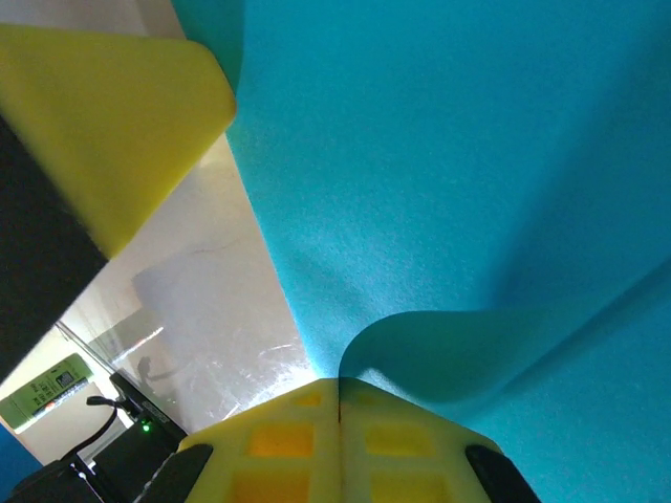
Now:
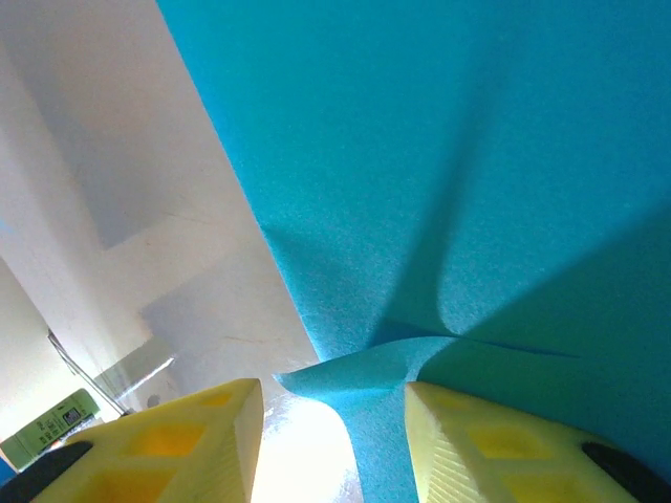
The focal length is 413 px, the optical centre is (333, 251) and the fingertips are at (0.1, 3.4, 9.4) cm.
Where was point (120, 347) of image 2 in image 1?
[112, 314]
